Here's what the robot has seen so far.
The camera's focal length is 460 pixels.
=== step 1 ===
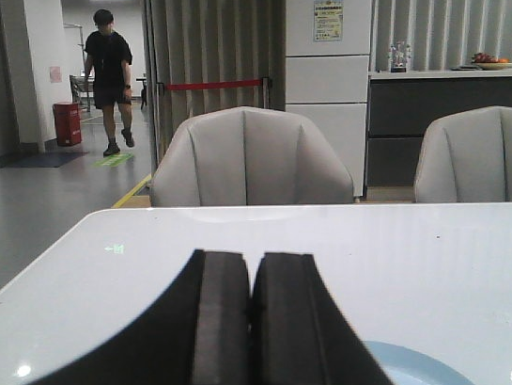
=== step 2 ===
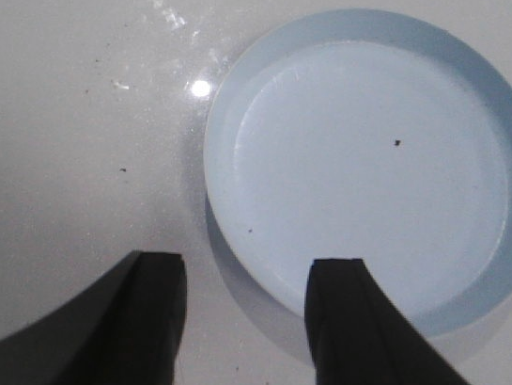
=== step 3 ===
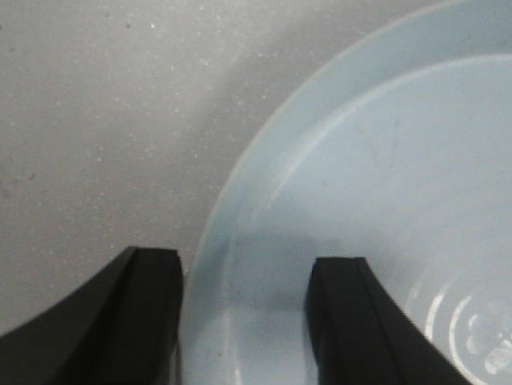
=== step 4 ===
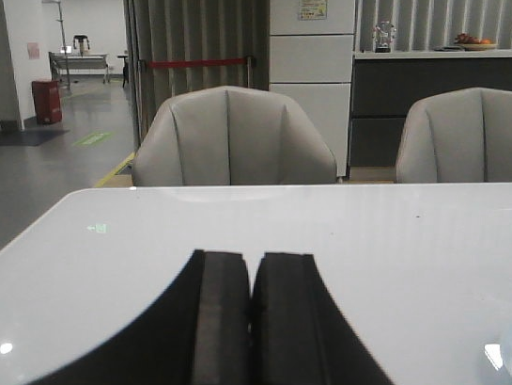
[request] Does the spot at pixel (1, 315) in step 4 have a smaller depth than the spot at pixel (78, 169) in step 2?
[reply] No
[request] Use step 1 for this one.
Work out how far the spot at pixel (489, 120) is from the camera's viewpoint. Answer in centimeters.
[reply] 111.3 centimeters
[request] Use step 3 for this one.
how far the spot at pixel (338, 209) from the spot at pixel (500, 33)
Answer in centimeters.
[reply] 6.5 centimeters
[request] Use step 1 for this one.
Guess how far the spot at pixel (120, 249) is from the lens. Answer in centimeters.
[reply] 72.8 centimeters
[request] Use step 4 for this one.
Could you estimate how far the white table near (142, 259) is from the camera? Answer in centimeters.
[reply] 61.7 centimeters
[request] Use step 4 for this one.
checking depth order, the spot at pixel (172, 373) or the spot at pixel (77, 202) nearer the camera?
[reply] The spot at pixel (172, 373)
